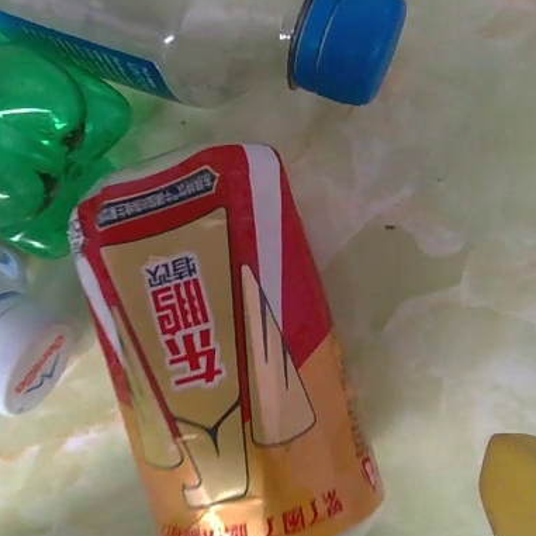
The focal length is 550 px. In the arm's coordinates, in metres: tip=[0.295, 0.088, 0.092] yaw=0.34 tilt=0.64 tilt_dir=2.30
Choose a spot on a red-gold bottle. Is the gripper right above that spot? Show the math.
Red-gold bottle: at (222, 366)
Spot straight below the gripper: (246, 442)
Offset right in the image: about -0.004 m
Offset up in the image: about 0.016 m
Image right, in the arm's axes = (cos(yaw), sin(yaw)) = (cos(0.34), sin(0.34)) = (0.943, 0.333)
Image up, in the arm's axes = (-sin(yaw), cos(yaw)) = (-0.333, 0.943)
Move = offset right * image right + offset up * image up = -0.004 * (0.943, 0.333) + 0.016 * (-0.333, 0.943) = (-0.009, 0.014) m
Goal = tip + move = (0.295, 0.088) + (-0.009, 0.014) = (0.286, 0.102) m
Length of the move = sqrt((-0.009)^2 + 0.014^2) = 0.017 m
Lined up (within 0.02 m)? 0.017 < 0.02, so yes
